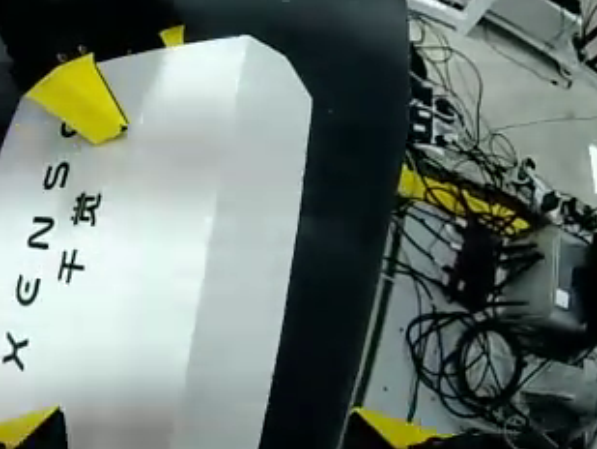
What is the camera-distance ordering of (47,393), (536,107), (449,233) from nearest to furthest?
(47,393), (449,233), (536,107)

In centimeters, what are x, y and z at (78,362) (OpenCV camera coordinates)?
(-8.3, 5.2, 13.3)

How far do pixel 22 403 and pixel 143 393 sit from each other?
0.07 m

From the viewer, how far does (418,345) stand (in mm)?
930

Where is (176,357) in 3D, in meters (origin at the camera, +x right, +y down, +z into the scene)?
(-0.040, 0.044, 0.126)

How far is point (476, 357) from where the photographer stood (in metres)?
0.94

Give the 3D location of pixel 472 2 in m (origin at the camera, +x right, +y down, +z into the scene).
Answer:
(0.682, -0.815, 1.258)

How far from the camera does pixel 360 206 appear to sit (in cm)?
25.5

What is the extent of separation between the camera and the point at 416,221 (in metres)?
1.03

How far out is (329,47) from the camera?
0.28m

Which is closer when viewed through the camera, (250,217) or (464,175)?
(250,217)

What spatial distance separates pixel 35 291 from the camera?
14.7cm

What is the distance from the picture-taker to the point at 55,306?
14.3cm

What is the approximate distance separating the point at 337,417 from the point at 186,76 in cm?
19.6

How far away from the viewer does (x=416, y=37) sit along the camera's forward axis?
1335 mm

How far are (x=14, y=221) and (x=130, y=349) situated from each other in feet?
0.32

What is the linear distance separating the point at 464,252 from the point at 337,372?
89.6cm

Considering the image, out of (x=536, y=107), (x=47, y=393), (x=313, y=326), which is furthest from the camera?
(x=536, y=107)

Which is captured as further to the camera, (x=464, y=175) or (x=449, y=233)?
(x=464, y=175)

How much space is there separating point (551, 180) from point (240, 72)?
1553 millimetres

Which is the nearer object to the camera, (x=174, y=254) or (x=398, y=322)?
(x=174, y=254)

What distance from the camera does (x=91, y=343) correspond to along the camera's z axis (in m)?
0.13

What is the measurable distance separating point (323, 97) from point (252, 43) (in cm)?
11.4
